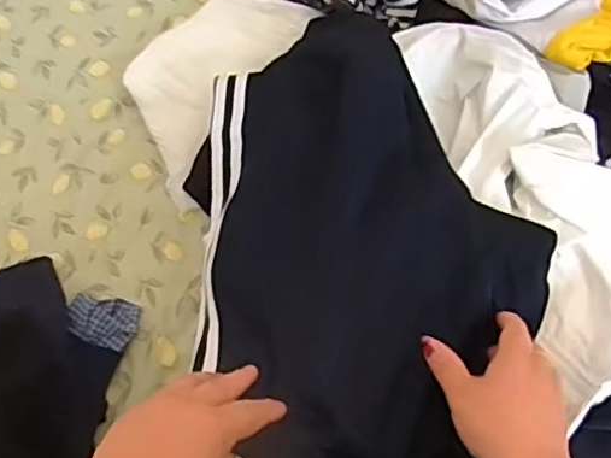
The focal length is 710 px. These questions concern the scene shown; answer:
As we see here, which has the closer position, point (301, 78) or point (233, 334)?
point (233, 334)

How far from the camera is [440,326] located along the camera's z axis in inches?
21.00

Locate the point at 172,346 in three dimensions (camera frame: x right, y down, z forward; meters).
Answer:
(-0.138, 0.122, 0.738)

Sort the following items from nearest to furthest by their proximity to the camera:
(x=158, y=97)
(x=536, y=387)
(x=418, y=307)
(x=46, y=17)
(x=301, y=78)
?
(x=536, y=387), (x=418, y=307), (x=301, y=78), (x=158, y=97), (x=46, y=17)

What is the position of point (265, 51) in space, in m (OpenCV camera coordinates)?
(-0.046, -0.205, 0.808)

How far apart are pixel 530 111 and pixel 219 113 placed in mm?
295

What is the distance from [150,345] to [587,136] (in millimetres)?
478

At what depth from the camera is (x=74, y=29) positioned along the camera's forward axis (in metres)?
0.875

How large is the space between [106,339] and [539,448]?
0.446m

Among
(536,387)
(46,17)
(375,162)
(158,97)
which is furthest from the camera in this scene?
(46,17)

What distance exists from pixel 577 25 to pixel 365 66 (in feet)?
0.818

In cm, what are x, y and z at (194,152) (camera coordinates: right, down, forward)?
(-12.4, -8.5, 78.6)

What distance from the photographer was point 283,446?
19.20 inches

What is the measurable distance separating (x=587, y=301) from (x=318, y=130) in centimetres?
26.6

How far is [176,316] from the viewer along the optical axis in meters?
0.746

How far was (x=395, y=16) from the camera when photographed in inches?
32.02

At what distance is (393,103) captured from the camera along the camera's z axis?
24.74 inches

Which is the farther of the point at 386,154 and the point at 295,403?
the point at 386,154

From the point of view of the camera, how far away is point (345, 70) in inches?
26.20

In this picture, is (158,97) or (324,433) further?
(158,97)

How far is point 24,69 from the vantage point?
2.827ft

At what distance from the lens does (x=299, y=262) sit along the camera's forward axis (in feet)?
1.774

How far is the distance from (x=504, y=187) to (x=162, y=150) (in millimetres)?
383
